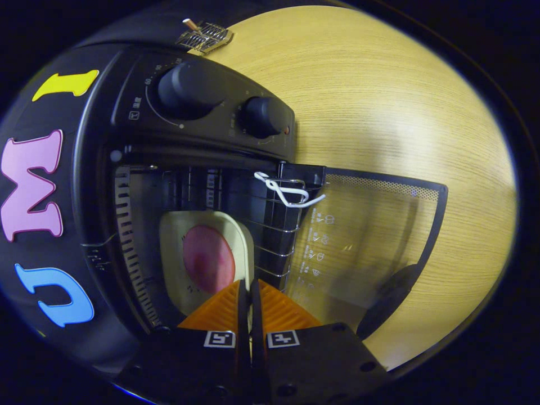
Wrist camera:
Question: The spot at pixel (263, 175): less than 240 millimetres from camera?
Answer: Yes.

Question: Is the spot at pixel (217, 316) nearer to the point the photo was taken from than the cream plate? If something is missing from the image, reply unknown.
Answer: Yes.

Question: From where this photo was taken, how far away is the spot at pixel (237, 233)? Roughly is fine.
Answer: Approx. 151 millimetres.

